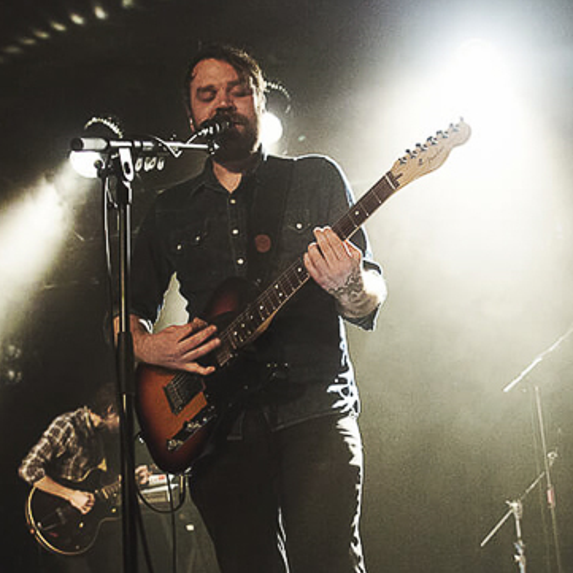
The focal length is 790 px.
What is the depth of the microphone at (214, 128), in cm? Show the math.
Opposite edges: (189, 142), (232, 116)
True size across the line of sight: about 12.7 cm
Size in pixels = sqrt((232 - 189)^2 + (142 - 116)^2) = 50 px
Depth = focal length * true size / size in pixels = 790 * 12.7 / 50 = 200.7 cm
